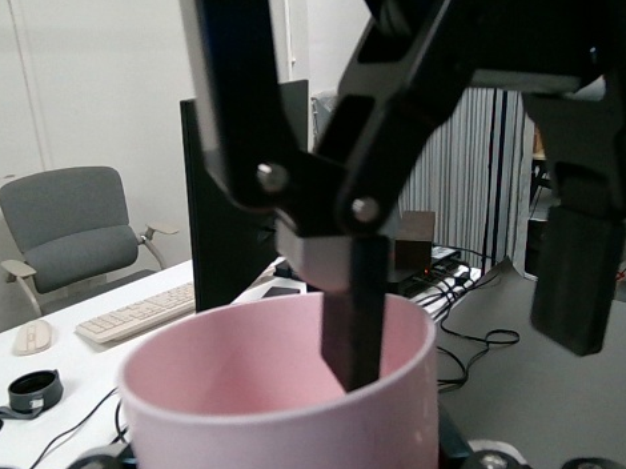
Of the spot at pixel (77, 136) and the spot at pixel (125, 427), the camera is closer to the spot at pixel (125, 427).
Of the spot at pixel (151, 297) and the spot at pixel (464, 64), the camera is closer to the spot at pixel (464, 64).
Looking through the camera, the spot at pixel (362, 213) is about 106mm away.
